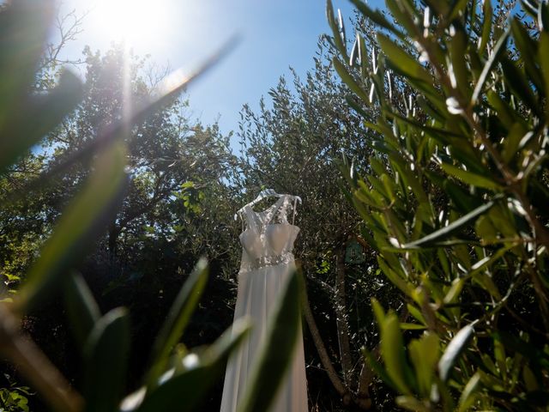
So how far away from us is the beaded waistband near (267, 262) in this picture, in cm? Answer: About 495.5 centimeters.
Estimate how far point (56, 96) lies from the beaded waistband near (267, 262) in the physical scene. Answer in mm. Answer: 3142 millimeters
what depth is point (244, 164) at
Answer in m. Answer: 6.276 meters from the camera.
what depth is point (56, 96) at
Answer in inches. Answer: Roughly 75.2 inches.
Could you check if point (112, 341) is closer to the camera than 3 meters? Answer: yes
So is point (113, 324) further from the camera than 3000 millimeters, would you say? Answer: no
